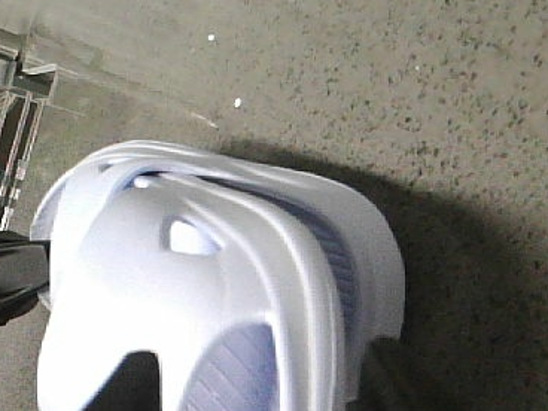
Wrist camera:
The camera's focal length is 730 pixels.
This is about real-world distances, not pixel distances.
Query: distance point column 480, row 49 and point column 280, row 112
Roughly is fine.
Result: 0.13 meters
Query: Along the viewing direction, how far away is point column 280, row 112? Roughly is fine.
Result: 0.37 meters
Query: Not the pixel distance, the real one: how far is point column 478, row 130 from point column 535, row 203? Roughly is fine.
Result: 0.04 meters
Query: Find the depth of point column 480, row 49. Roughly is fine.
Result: 0.26 meters
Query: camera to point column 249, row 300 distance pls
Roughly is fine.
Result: 0.19 meters
